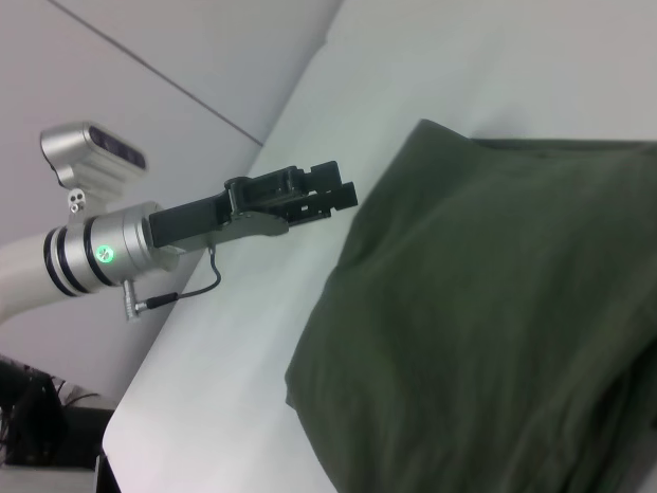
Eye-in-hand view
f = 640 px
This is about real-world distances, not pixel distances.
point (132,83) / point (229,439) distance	47 centimeters
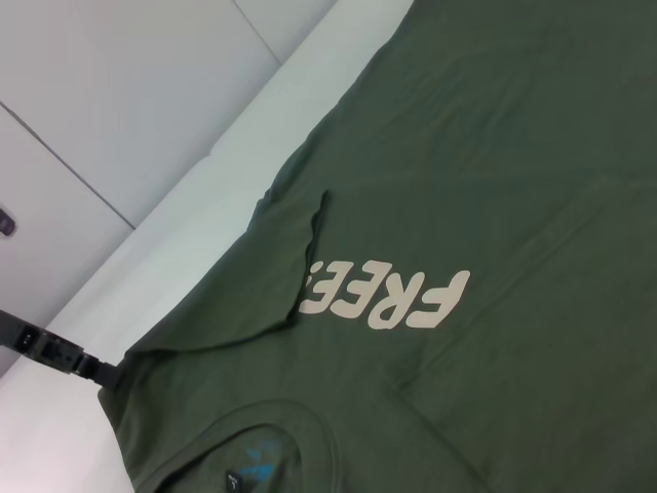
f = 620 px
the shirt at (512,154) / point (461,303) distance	14 centimeters
